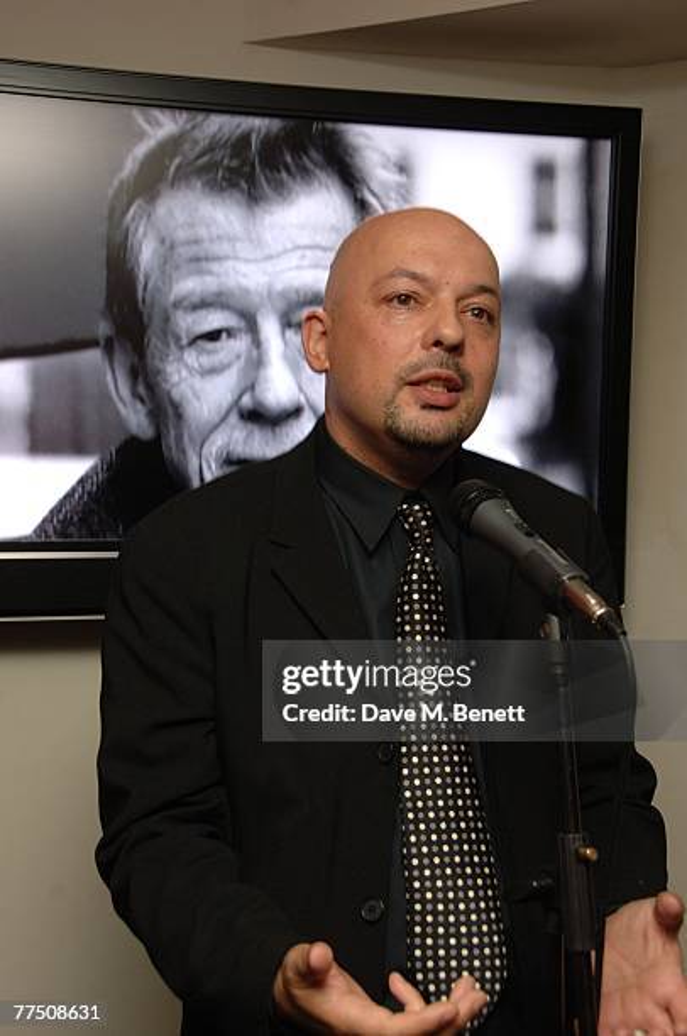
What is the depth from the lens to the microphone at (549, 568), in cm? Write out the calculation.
Edge pixels: (458, 485), (624, 637)
Real span parallel to the image plane: about 19.7 cm
Apparent span = sqrt((624 - 458)^2 + (637 - 485)^2) = 225 px
Focal length: about 1340 px
Distance from the camera = focal length * real span / apparent span = 1340 * 19.7 / 225 = 117.3 cm
